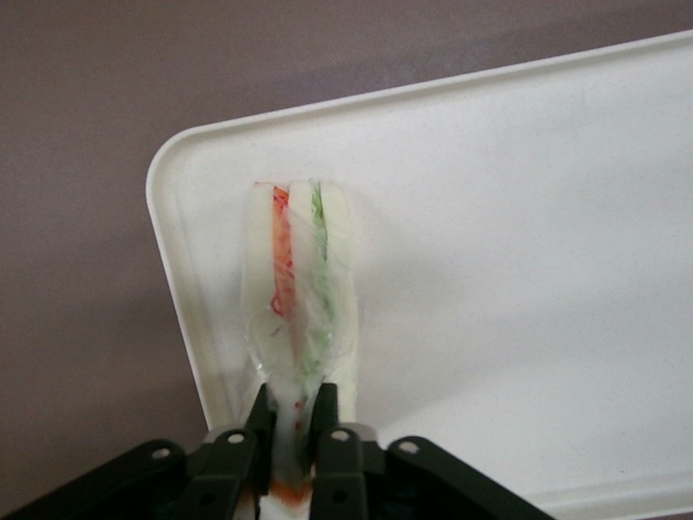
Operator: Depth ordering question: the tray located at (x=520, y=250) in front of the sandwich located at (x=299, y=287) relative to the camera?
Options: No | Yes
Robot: No
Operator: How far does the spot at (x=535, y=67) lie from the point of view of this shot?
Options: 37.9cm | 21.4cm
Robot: 21.4cm
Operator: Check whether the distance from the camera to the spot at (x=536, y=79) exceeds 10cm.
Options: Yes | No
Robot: Yes
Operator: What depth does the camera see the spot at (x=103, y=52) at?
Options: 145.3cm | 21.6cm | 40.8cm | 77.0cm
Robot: 21.6cm
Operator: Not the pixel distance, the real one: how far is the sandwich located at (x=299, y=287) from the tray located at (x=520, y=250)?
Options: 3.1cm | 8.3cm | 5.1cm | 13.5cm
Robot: 13.5cm
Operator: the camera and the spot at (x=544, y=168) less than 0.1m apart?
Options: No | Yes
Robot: No
